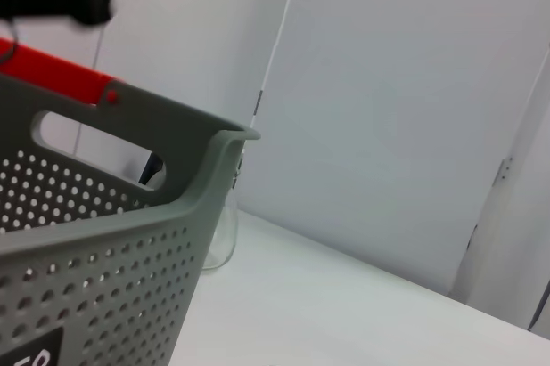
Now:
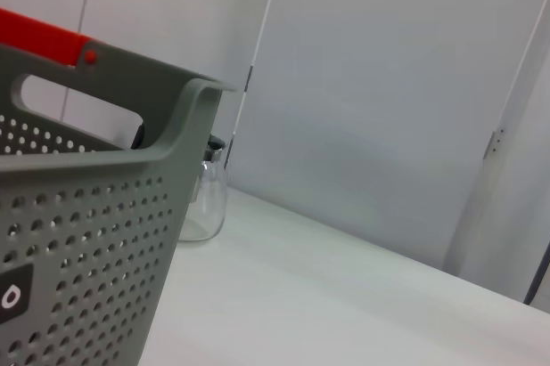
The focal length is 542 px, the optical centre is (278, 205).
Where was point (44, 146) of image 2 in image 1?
[63, 183]
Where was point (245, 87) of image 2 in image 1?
[255, 110]
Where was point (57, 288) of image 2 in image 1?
[84, 347]
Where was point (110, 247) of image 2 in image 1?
[135, 300]
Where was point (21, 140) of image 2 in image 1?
[40, 176]
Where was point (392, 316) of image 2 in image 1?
[403, 349]
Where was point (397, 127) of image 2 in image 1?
[406, 154]
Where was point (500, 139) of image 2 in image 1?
[509, 167]
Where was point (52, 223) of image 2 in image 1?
[83, 285]
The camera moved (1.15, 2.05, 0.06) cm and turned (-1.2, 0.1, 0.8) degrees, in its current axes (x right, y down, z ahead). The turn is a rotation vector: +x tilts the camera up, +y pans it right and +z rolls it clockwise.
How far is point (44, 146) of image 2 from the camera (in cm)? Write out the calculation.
In image 1: (63, 183)
Lens distortion: small
Corrected for the turn = (63, 183) rotated by (1.2, -0.1, -0.8) degrees = (61, 175)
Disparity in y = 175 - 146 = 29 px
Pixels from centre = 175 - 205 = -30 px
Depth = (focal length × move down - pixels from centre × move ahead) / disparity = (542 × 2.05 - (-30) × 0.06) / 29 = (1111.1 - (-1.8)) / 29 = 1112.9 / 29 = 38.4 cm
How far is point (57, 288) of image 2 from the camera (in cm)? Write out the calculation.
In image 1: (84, 347)
Lens distortion: small
Corrected for the turn = (84, 347) rotated by (1.2, -0.1, -0.8) degrees = (86, 338)
Disparity in y = 338 - 288 = 50 px
Pixels from centre = 338 - 205 = 133 px
Depth = (focal length × move down - pixels from centre × move ahead) / disparity = (542 × 2.05 - 133 × 0.06) / 50 = (1111.1 - 7.98) / 50 = 1103.12 / 50 = 22.1 cm
